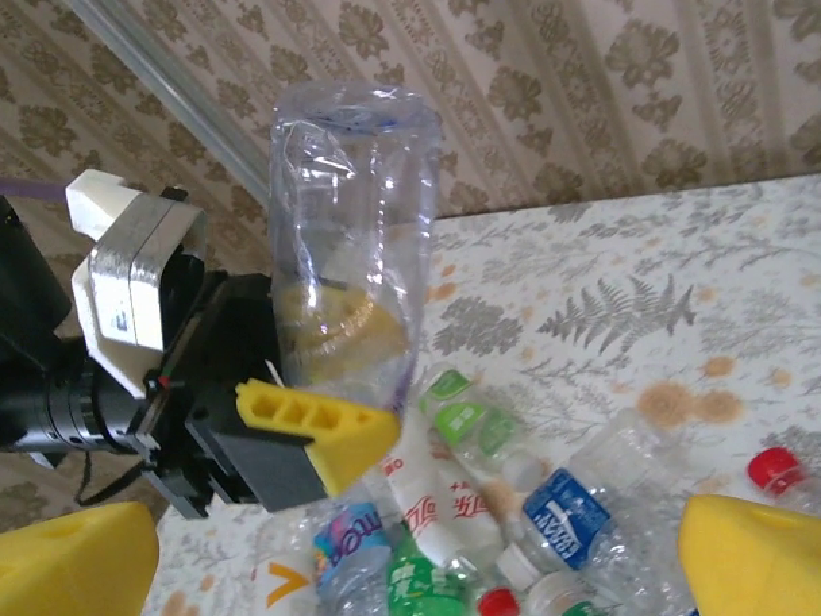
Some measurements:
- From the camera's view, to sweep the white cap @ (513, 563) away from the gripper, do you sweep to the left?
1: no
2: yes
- 1
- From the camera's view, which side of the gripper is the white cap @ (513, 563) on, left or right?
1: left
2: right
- 2
